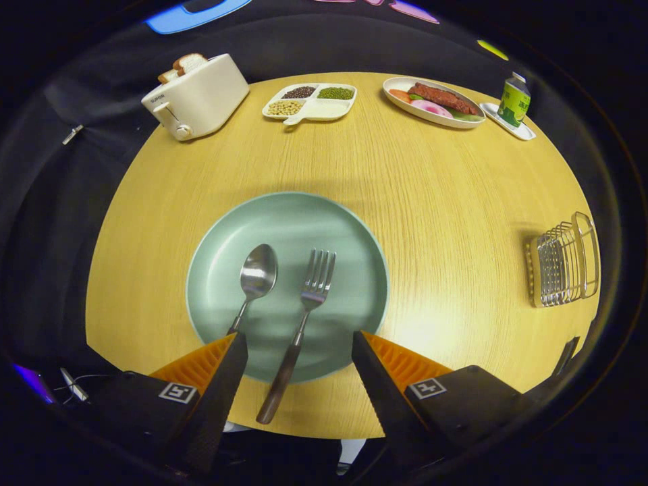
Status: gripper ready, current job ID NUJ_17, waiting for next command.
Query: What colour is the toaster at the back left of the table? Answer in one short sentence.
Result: The toaster is white.
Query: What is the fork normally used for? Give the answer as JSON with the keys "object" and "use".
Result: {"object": "fork", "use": "picking up and eating food"}
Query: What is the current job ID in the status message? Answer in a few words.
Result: NUJ_17
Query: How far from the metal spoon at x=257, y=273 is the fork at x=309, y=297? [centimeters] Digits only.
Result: 5.9
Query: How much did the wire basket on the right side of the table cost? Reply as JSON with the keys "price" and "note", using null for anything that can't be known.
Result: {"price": null, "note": "The photo doesn't show what the wire basket cost."}
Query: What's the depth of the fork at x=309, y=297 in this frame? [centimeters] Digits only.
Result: 20.5
